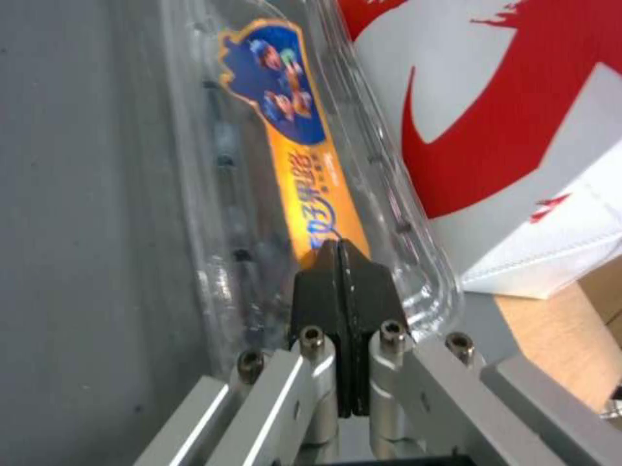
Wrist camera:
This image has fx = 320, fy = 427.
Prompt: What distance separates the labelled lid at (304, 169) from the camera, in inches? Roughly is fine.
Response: approximately 7in

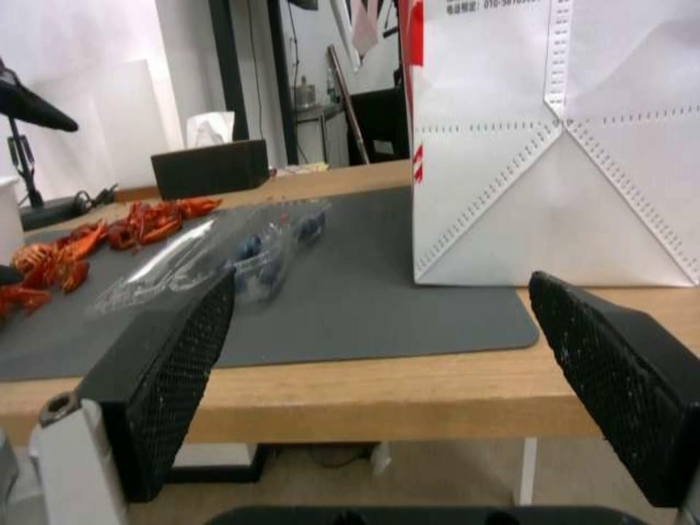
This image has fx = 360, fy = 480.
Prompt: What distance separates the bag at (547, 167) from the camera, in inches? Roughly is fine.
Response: approximately 10in

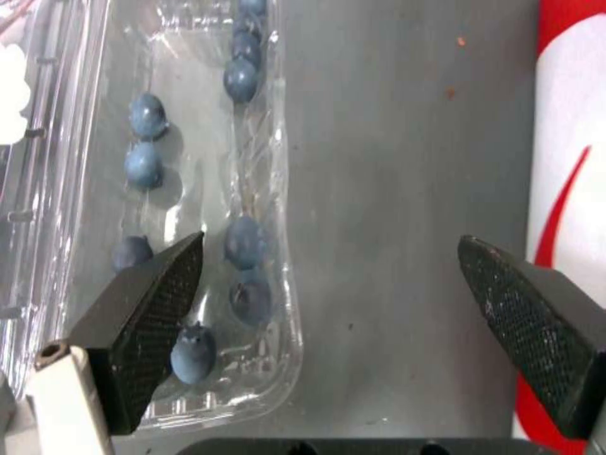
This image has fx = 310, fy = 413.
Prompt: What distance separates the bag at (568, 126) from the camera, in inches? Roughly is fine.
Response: approximately 6in

